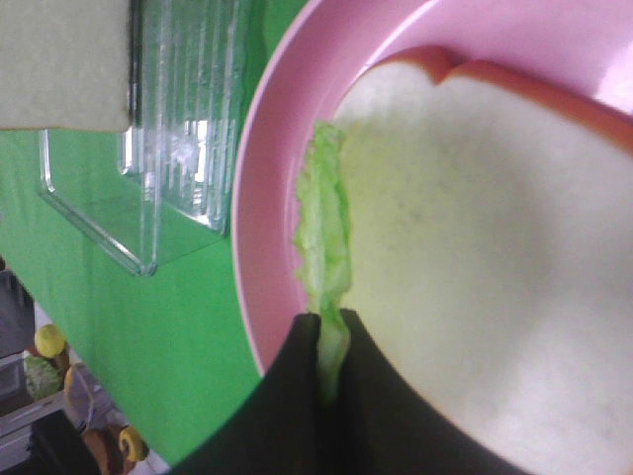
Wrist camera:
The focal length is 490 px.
Question: I'd like the distance from the camera to the bread at (x=474, y=246). (in centimeters)
Answer: Roughly 13 cm.

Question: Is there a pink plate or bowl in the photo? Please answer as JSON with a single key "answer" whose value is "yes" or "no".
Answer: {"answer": "yes"}

Question: what depth is the point at (x=377, y=329) at
(in centimeters)
Answer: 16 cm.

Question: What distance separates the point at (x=185, y=449) from the camera, in centimeters?
Answer: 34 cm.

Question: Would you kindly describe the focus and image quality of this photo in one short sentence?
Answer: The image is somewhat soft and blurry, with low fine detail.

Question: From where the camera stands, is the point at (x=426, y=35) or the point at (x=616, y=24) closer?
Answer: the point at (x=616, y=24)

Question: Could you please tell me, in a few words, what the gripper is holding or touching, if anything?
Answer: A light green, leafy-looking piece

